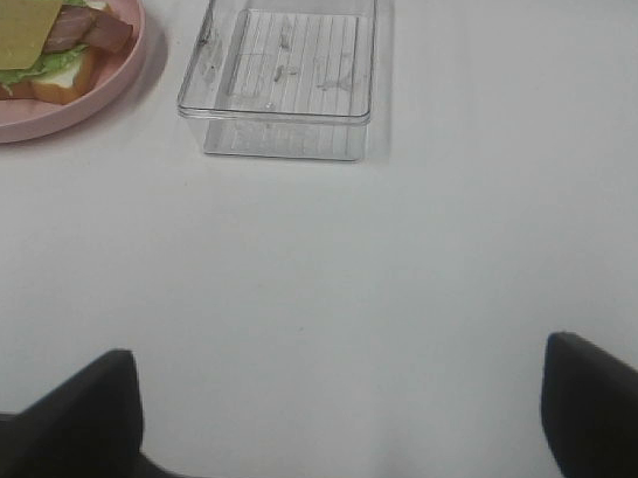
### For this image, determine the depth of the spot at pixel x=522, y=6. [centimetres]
around 50.9 centimetres

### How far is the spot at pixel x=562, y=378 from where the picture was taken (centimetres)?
around 11.0 centimetres

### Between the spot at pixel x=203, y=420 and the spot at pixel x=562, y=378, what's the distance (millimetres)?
around 250 millimetres

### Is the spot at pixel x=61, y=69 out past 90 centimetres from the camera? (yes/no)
no

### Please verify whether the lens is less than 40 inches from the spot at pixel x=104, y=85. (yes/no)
yes

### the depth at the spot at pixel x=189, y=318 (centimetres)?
around 35.6 centimetres

